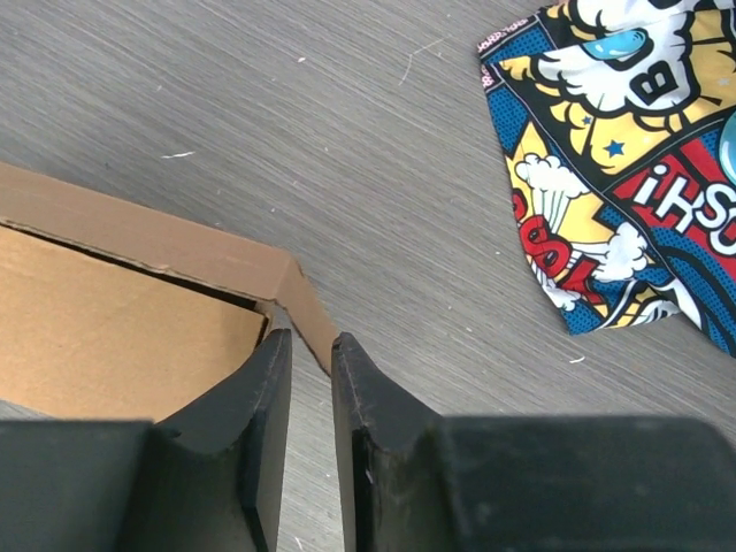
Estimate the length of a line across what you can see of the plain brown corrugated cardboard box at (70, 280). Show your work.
True size ≈ 8.1 cm
Edge pixels: (31, 407), (98, 193)
Size in the image = sqrt((98 - 31)^2 + (407 - 193)^2) = 224 px
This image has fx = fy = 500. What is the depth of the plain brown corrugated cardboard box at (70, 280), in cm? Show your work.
Depth = focal length * true size / size in the image = 500 * 8.1 / 224 = 18.1 cm
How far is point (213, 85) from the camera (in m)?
0.384
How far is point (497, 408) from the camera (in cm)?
37.3
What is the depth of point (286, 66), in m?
0.390
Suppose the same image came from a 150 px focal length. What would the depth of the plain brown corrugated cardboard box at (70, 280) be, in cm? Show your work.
Depth = focal length * true size / size in the image = 150 * 8.1 / 224 = 5.4 cm
